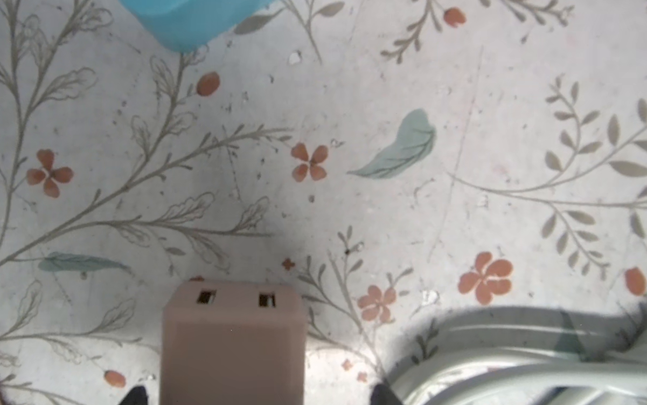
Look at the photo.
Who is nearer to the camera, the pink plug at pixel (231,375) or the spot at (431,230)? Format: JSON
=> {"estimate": "pink plug at pixel (231,375)"}
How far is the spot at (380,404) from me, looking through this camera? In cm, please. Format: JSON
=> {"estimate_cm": 9.1}
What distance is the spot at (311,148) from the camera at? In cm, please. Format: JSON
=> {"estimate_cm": 11.5}
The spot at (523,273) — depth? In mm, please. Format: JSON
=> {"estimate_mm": 133}
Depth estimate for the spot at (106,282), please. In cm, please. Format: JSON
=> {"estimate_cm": 11.1}
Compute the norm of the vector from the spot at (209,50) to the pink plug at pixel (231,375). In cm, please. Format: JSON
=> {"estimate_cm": 8.7}
